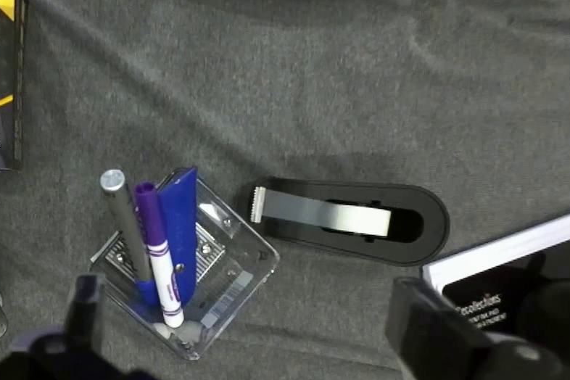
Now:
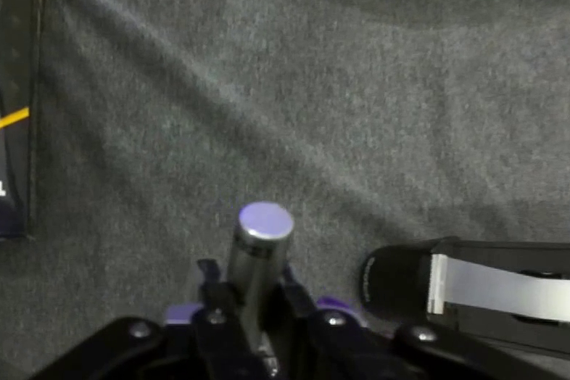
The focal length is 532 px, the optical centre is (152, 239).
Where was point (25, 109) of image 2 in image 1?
[11, 96]
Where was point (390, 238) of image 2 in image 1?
[258, 176]
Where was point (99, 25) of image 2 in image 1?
[63, 29]
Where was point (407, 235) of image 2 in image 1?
[270, 174]
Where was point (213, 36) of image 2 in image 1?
[140, 36]
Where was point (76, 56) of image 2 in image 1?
[48, 51]
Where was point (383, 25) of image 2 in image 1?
[263, 27]
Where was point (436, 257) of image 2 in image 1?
[258, 189]
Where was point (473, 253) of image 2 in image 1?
[291, 187]
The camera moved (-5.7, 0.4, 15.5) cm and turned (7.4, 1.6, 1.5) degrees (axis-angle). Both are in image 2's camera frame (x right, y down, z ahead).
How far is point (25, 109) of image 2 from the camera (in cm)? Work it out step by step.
Match in image 1: (11, 96)
Lens distortion: small
With the camera's turn undone = (11, 96) rotated by (-7.4, -1.6, -1.5) degrees = (-4, 171)
Parallax in y = 171 - 109 = 62 px
Pixels from centre = 171 - 239 = -68 px
Depth = (focal length × move down - pixels from centre × move ahead) / parallax = (532 × 0.4 - (-68) × 15.5) / 62 = (212.8 - (-1054)) / 62 = 1266.8 / 62 = 20.4 cm
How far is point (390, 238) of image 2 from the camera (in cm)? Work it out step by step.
Match in image 1: (258, 176)
Lens distortion: small
With the camera's turn undone = (258, 176) rotated by (-7.4, -1.6, -1.5) degrees = (241, 243)
Parallax in x = 241 - 390 = -149 px
Pixels from centre = 241 - 152 = 89 px
Depth = (focal length × move right - pixels from centre × move ahead) / parallax = (532 × (-5.7) - 89 × 15.5) / (-149) = (-3032.4 - 1379.5) / (-149) = -4411.9 / (-149) = 29.6 cm
